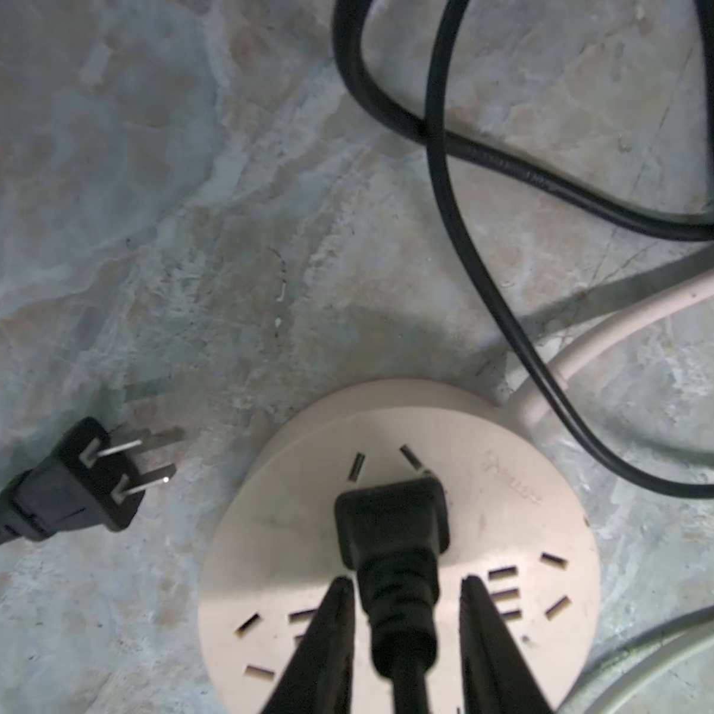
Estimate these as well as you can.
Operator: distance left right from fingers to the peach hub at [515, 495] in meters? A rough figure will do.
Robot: 0.03m right, roughly.
